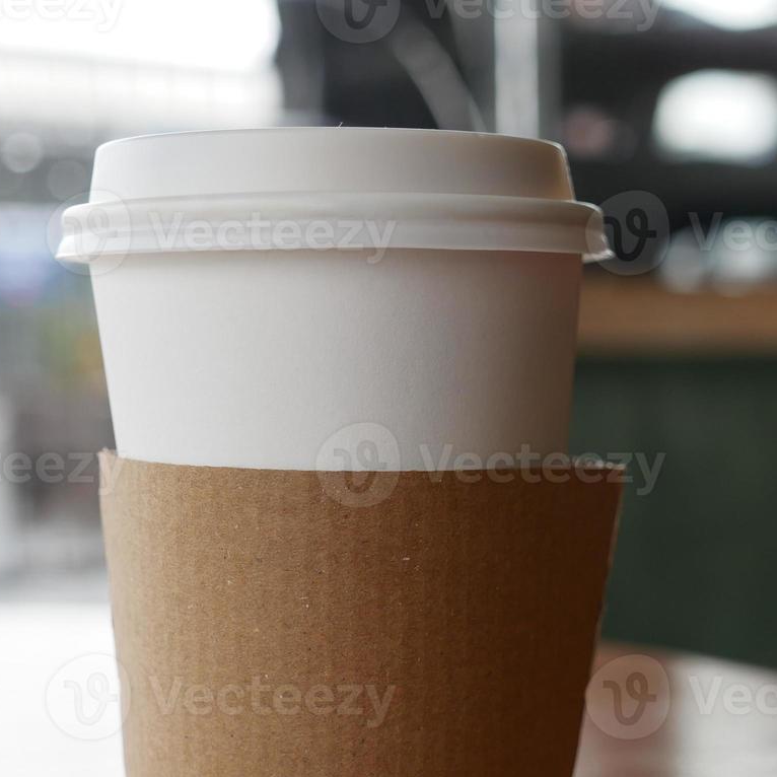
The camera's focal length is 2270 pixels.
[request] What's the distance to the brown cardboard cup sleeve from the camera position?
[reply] 373 millimetres.
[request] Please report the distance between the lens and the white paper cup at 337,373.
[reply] 371 millimetres.
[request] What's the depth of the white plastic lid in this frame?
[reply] 367 millimetres.
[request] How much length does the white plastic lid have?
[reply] 86 millimetres.
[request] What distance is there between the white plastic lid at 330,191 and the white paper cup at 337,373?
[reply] 29 millimetres.
